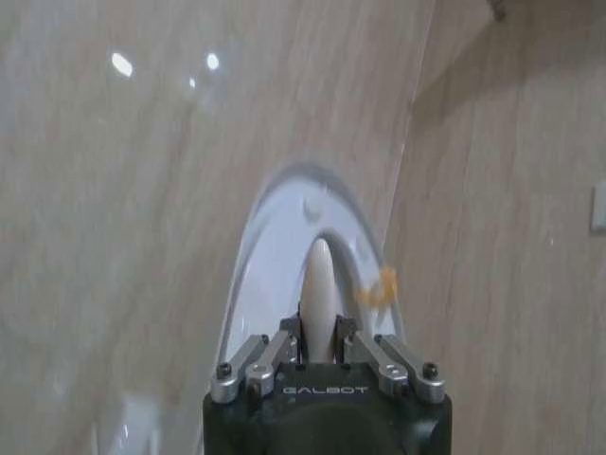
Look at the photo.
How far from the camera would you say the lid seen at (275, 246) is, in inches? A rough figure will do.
About 17 in
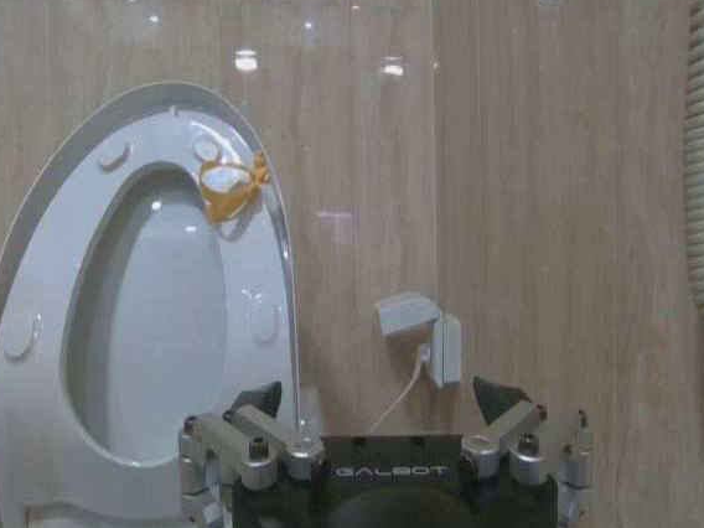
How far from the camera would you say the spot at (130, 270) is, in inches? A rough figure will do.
About 23 in
